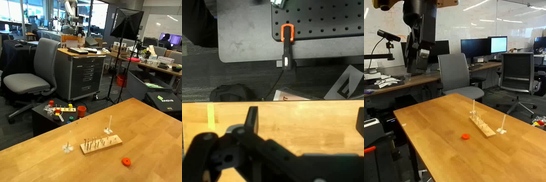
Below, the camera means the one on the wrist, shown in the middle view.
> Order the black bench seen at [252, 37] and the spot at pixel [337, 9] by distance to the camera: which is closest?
spot at pixel [337, 9]
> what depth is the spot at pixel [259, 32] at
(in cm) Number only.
47.5
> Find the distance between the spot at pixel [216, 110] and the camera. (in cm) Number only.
63.7
